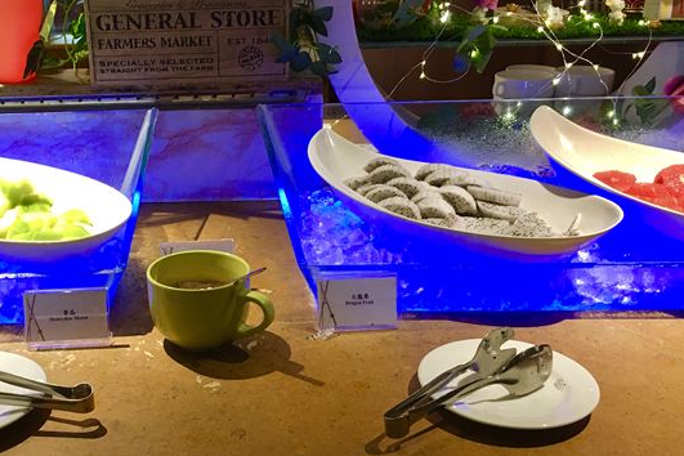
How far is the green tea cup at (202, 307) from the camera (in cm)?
95.4
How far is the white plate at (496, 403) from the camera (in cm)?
84.1
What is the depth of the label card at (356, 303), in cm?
98.1
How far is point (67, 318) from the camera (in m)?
0.935
